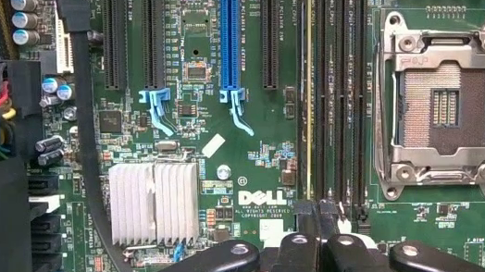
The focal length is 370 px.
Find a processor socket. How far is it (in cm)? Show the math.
Pixel: (442, 83)
Edge pixels: (443, 31), (444, 184)
Apparent size = sqrt((444 - 443)^2 + (184 - 31)^2) = 153 px
True size ≈ 8.3 cm
Depth = focal length * true size / apparent size = 370 * 8.3 / 153 = 20.1 cm
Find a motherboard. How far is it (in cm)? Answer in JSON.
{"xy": [301, 38], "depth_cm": 19.3}
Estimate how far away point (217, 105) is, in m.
0.198
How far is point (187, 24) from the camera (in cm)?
19.5
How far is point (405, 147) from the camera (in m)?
0.197
